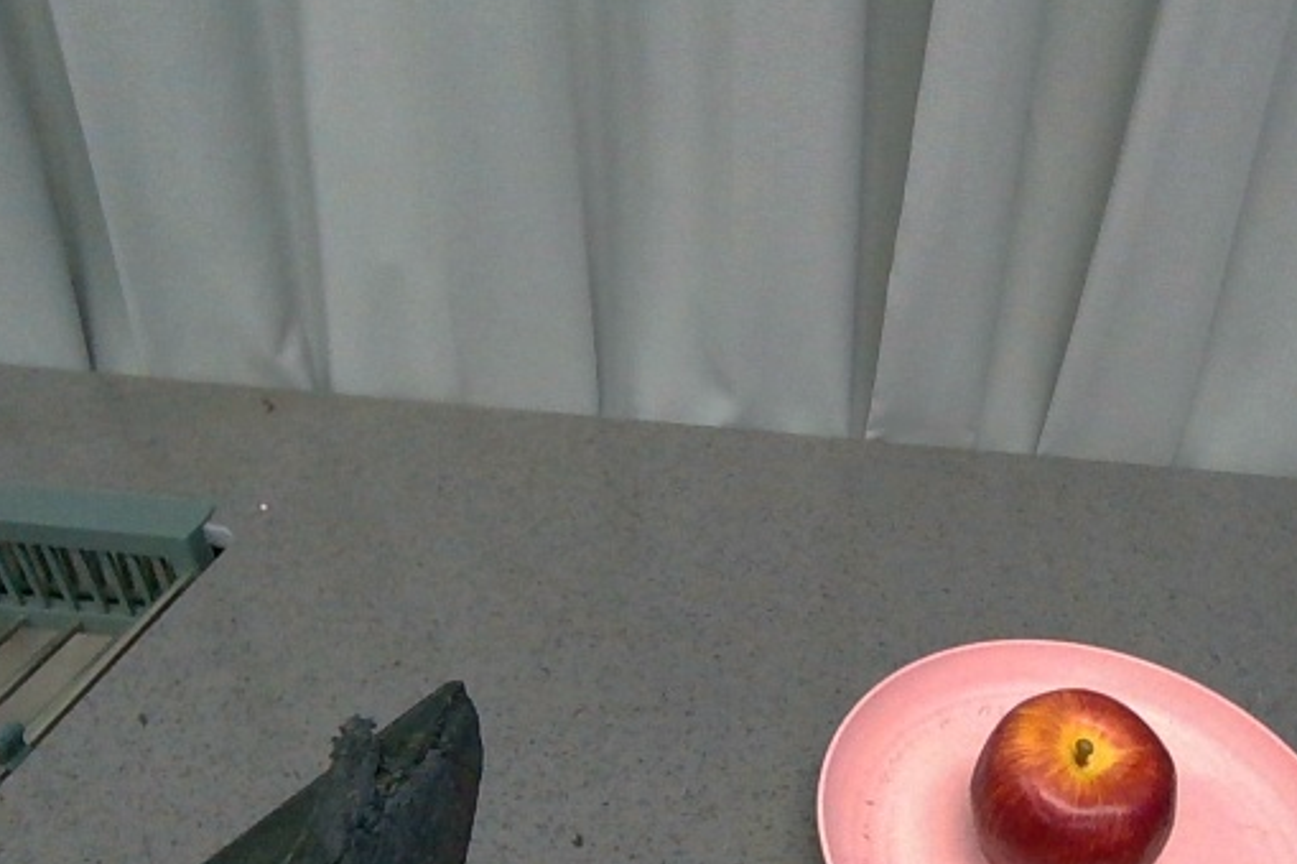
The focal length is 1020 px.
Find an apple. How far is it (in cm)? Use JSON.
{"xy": [1071, 776], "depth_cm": 38.2}
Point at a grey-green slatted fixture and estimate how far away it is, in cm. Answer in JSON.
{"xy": [85, 564], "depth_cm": 60.8}
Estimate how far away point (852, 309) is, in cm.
69.2
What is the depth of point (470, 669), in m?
0.515
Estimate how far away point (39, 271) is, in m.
0.726
